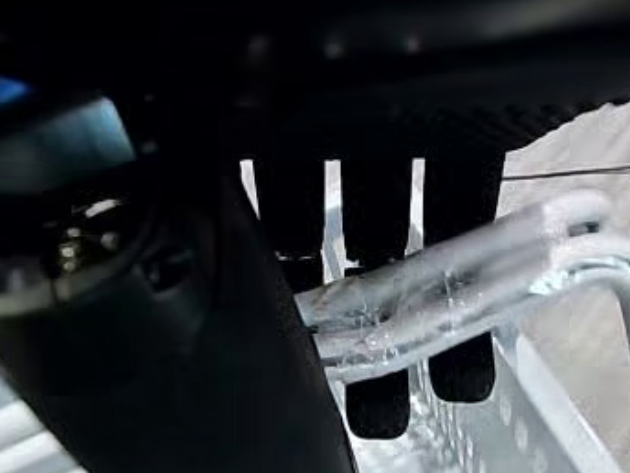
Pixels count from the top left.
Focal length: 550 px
Is the spot at pixel (127,440) set back farther from the camera than the spot at pixel (594,272)? Answer in JSON.
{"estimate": false}
What's the camera's distance to the spot at pixel (497,233) in centimeters? Answer in JSON.
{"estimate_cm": 10.3}
What's the camera depth reading for the spot at pixel (59,314) in centimeters? Answer in JSON.
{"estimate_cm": 5.6}
What's the camera depth reading for the spot at pixel (86,411) in centimeters? Answer in JSON.
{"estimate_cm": 6.1}
How far back from the lens is the spot at pixel (359,347) in centimeters? Answer in JSON.
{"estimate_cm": 9.6}
How far would I have to move to get from the spot at pixel (510,132) to the spot at pixel (497,233) in a straight line in centimeters? Answer in JSON.
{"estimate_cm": 3.6}
please estimate depth for the spot at pixel (510,132)
(Unit: centimeters) Answer in JSON.
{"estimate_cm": 7.0}
